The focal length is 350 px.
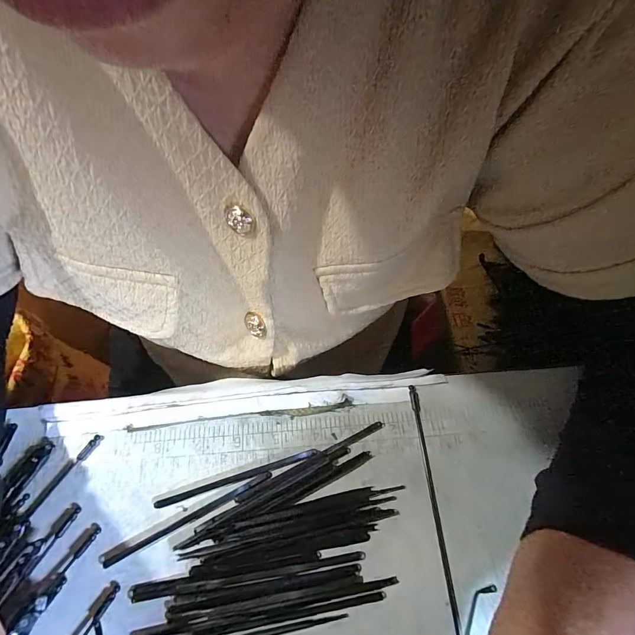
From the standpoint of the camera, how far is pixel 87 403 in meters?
0.240

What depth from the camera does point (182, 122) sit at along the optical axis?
0.157 m

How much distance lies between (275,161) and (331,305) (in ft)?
0.322

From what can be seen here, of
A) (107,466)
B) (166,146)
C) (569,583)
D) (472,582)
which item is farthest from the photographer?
(107,466)

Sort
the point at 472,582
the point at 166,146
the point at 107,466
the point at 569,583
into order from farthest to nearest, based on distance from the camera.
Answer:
the point at 107,466
the point at 472,582
the point at 166,146
the point at 569,583

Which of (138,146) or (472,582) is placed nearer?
(138,146)

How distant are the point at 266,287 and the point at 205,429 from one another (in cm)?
10.2

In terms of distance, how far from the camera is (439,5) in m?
0.138

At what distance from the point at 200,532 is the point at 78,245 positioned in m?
0.173

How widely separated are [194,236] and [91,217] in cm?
5.0

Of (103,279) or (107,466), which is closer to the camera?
(103,279)

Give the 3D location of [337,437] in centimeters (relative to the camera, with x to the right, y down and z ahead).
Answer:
(1.3, 7.8, 22.9)

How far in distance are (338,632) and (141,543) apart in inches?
4.68

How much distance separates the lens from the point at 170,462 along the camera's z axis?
22.3cm

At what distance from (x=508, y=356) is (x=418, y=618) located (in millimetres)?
344

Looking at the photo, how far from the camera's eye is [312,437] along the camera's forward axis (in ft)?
0.750

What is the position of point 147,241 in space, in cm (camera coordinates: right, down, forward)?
(-8.9, -4.0, 18.5)

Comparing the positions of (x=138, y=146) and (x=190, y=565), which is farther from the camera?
(x=190, y=565)

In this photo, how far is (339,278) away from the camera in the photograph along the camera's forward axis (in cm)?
22.5

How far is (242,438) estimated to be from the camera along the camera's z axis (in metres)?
0.229

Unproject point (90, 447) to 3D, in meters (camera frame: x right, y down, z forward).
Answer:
(-0.144, 0.083, 0.225)

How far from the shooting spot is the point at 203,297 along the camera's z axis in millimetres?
219

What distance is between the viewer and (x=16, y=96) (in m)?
0.139
